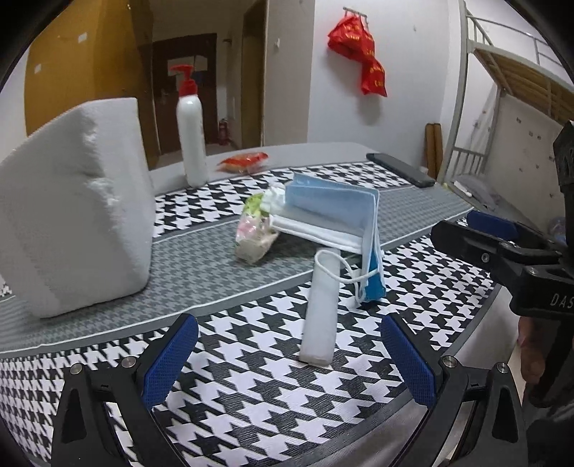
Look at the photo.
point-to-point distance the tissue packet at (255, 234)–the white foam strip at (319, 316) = 88 mm
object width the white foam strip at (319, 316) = 22 mm
